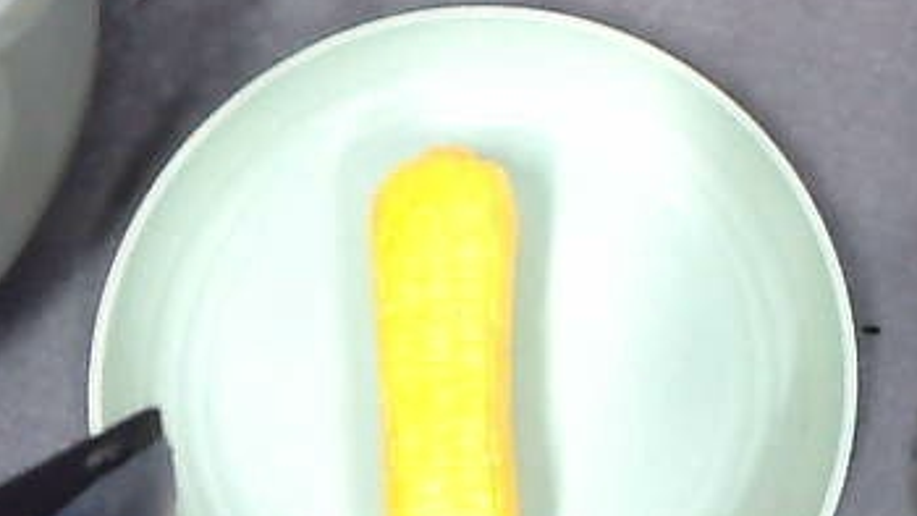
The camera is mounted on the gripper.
Determine the axial distance between the fingertips and the plate at 734,347. A rough figure will do. Answer in a sentence. The forward distance from the fingertips along the gripper's axis to the plate at 734,347 is 7 inches.
Determine the axial distance between the fingertips and the corn at 449,412. A rough figure will do. Answer in a sentence. The forward distance from the fingertips along the gripper's axis to the corn at 449,412 is 5 inches.
how far is the corn at 449,412 off the gripper centerline, left or right? A rough figure will do. Answer in a sentence. The arm's lateral step to align the jaws with the corn at 449,412 is 1 inch left.
If I wanted my jaws lined up with the plate at 734,347, how far would I slide sideways? A rough figure will do. Answer in a sentence. In the left-right direction, the plate at 734,347 is displaced from the claw by 2 inches right.
